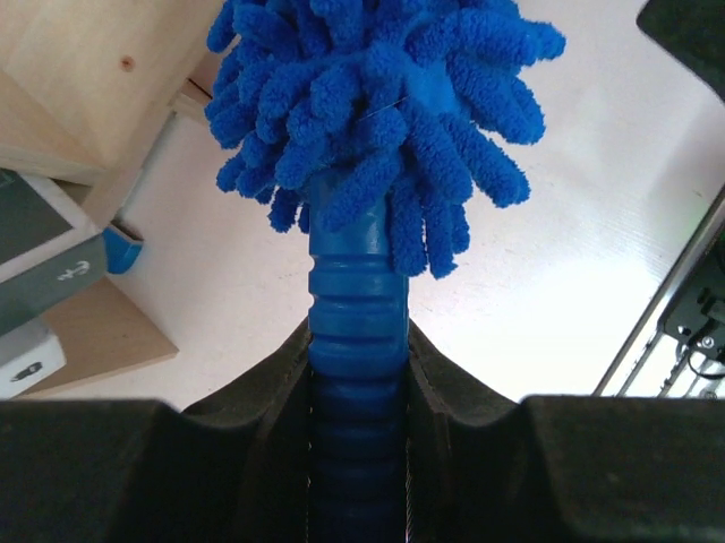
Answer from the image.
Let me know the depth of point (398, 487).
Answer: 109 millimeters
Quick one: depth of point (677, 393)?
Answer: 403 millimeters
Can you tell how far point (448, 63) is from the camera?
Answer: 98 millimeters
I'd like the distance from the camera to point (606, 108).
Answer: 414 millimeters
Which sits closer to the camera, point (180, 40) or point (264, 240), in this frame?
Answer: point (180, 40)
